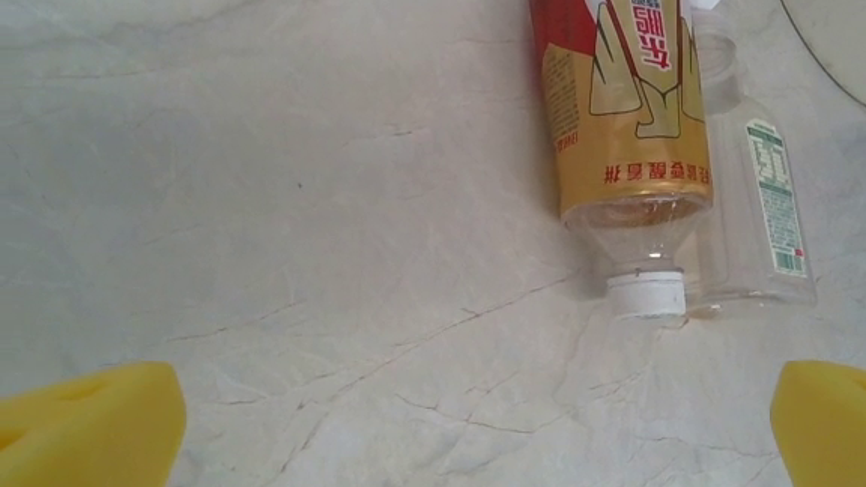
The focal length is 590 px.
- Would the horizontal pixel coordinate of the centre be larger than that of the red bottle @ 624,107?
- No
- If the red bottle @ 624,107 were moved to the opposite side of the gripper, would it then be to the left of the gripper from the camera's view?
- Yes
